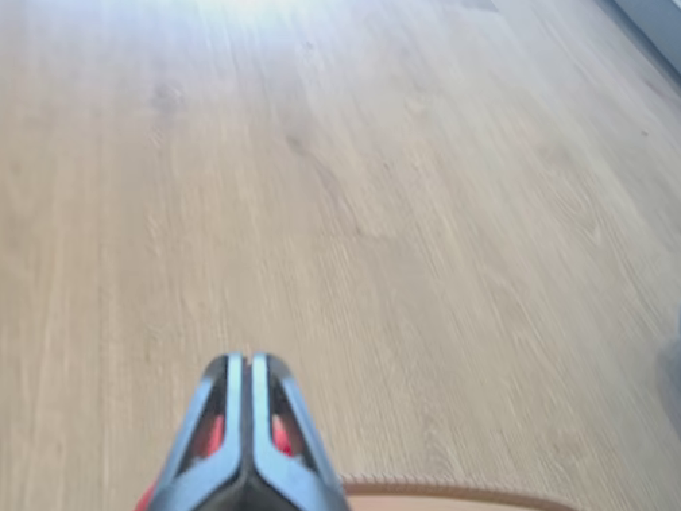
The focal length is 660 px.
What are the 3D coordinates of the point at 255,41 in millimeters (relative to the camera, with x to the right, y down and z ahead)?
(-126, -311, 972)

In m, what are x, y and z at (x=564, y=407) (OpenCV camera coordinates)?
(0.218, 0.151, 0.674)

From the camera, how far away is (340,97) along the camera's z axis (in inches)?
36.78

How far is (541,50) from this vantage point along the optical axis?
1204 millimetres

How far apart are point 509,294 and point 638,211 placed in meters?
0.309

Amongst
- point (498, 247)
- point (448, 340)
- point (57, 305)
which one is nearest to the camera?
point (57, 305)

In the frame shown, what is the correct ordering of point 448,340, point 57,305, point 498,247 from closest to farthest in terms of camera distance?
point 57,305 → point 448,340 → point 498,247

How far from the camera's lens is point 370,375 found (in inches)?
24.85

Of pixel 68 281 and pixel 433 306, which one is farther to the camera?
pixel 433 306

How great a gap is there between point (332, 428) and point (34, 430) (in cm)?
24.8

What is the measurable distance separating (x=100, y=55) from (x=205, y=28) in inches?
6.83

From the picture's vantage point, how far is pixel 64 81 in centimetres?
79.3

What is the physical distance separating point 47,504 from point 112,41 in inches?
24.99

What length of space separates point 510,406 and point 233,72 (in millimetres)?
561

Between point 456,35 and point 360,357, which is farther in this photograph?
point 456,35

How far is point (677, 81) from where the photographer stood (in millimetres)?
1281

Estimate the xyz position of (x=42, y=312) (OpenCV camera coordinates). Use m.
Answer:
(-0.268, 0.050, 0.571)

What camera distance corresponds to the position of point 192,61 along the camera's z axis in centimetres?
89.6

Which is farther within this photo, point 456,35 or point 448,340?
point 456,35

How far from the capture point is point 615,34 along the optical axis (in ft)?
4.400

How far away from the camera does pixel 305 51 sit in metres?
0.989

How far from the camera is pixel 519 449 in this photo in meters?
0.622

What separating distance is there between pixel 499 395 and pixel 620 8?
3.350 ft
